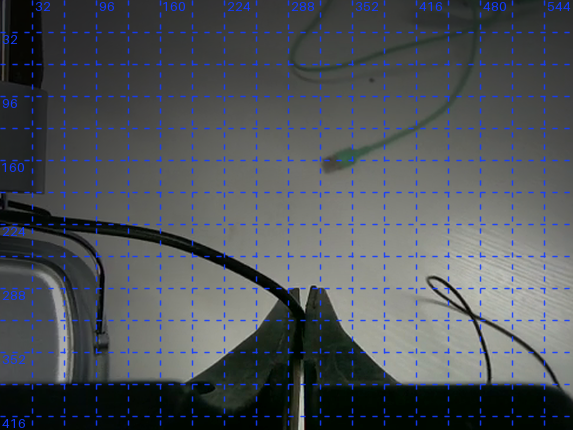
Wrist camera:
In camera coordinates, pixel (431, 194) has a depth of 384 millimeters.
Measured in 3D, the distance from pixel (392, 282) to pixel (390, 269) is 11 millimeters.
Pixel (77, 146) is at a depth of 480 millimeters.
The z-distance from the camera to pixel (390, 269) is 371 millimeters.
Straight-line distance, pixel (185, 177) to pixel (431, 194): 223 millimeters.
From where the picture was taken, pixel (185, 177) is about 442 millimeters away.
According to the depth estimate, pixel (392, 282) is 367 millimeters from the camera.
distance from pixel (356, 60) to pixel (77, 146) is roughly 286 millimeters
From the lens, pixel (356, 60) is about 442 millimeters away.
